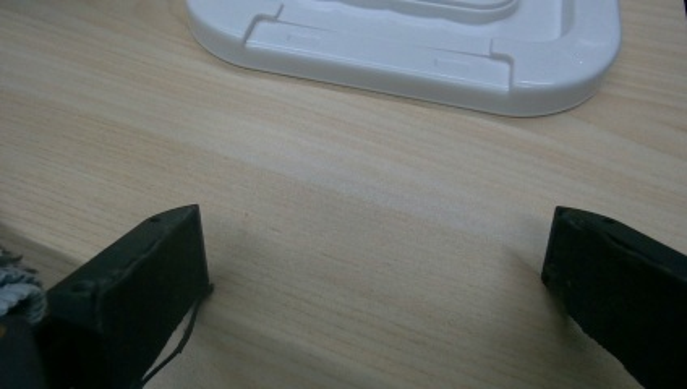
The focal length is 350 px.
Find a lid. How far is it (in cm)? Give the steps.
Location: (405, 55)
Edges: (222, 58), (614, 58)
Size in pixels = 614 - 222 = 392 px
Actual size ≈ 14.0 cm
Distance from the camera = focal length · actual size / size in pixels = 350 · 14.0 / 392 = 12.5 cm
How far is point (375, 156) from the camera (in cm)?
11.6
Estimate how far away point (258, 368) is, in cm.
8.7
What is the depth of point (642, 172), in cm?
11.3
